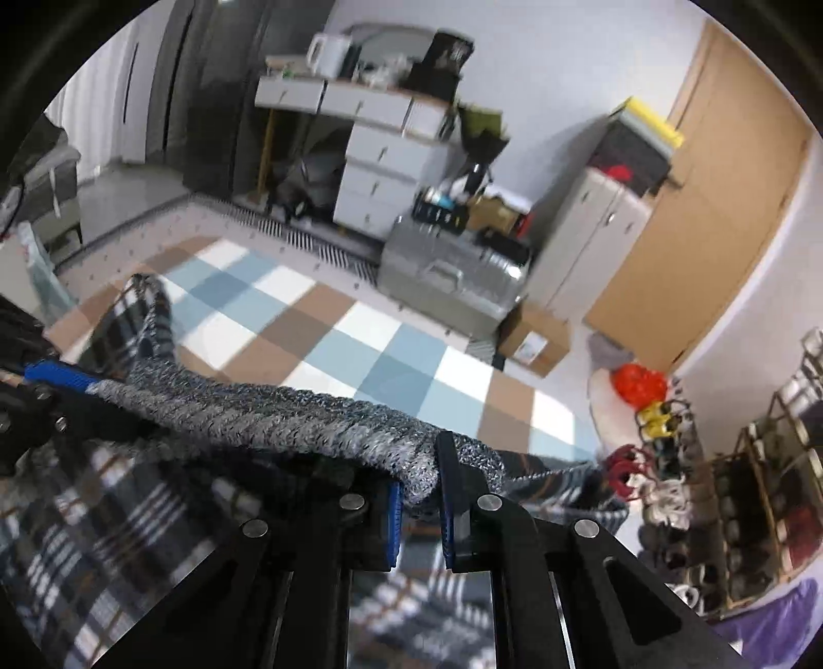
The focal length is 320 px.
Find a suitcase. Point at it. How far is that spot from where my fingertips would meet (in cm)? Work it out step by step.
Where the fingertips would meet: pixel (423, 442), depth ≈ 12.9 cm
Suitcase: pixel (458, 282), depth ≈ 97.8 cm
Forward = object depth − fingertip depth = 97.8 − 12.9 = 84.9 cm
Right of the fingertips ≈ 11.9 cm
Down from the fingertips ≈ -26.8 cm
Total distance = √(forward² + right² + down²) = √(84.9² + 11.9² + (-26.8)²) = 89.8 cm
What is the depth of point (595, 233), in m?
0.93
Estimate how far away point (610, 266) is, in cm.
97.0
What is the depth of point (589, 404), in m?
1.14
